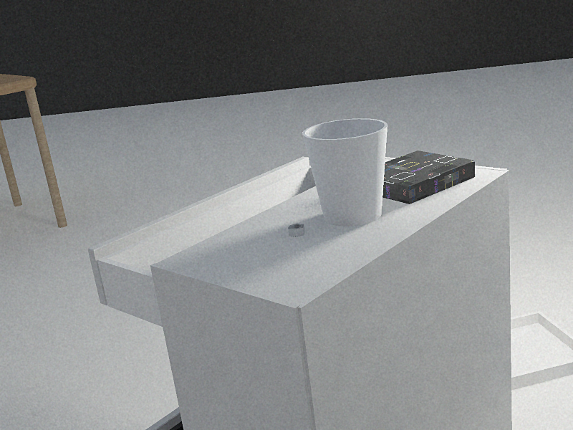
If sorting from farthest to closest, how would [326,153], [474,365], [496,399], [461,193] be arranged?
[496,399], [474,365], [461,193], [326,153]

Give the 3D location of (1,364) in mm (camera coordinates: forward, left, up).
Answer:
(1384, 570, -298)

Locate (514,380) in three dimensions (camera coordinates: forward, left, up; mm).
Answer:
(1102, -363, -264)

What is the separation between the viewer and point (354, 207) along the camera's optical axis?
0.725 m

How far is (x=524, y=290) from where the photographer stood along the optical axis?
4.628ft

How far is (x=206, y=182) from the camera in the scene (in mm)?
2428

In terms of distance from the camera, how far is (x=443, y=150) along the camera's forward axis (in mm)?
2451

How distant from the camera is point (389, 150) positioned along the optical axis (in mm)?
2536

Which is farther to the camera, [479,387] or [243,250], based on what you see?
[479,387]

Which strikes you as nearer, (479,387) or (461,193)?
(461,193)

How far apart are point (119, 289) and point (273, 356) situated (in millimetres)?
244

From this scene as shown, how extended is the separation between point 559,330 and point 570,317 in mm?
91

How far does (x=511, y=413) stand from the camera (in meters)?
0.966

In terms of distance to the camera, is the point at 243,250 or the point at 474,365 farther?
the point at 474,365

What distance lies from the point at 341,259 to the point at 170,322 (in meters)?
0.192

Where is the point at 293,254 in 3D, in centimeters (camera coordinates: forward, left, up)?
(68.4, -0.7, -3.9)

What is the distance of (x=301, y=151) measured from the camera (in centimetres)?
267.0

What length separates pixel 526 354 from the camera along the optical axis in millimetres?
1190

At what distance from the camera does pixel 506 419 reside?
95.5 cm

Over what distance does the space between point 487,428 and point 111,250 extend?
535 mm

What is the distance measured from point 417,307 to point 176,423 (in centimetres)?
36.2

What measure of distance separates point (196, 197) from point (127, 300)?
1.513 metres

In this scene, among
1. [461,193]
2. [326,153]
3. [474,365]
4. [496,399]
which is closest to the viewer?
[326,153]
